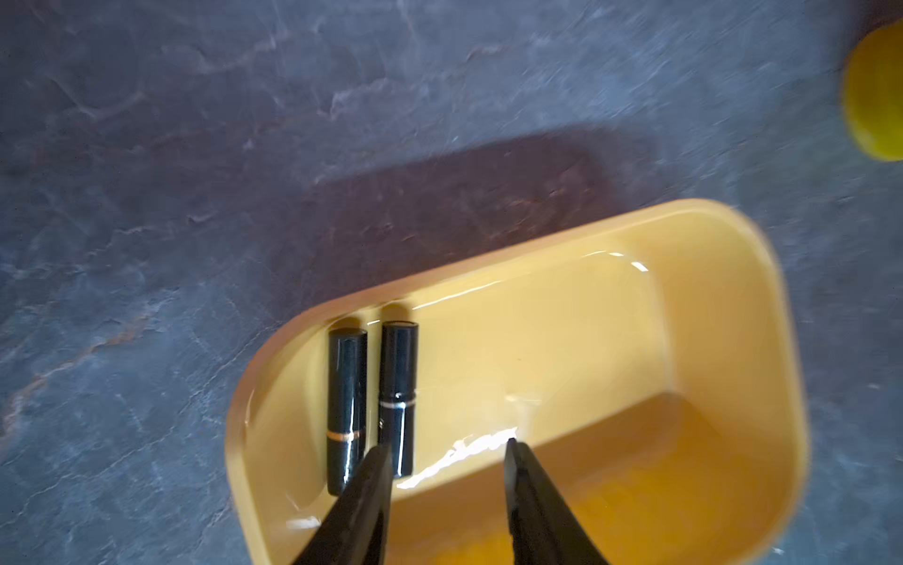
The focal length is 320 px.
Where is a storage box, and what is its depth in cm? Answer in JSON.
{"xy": [733, 302], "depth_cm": 16.4}
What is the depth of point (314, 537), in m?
0.062
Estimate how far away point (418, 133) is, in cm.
18.4
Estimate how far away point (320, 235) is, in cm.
17.7
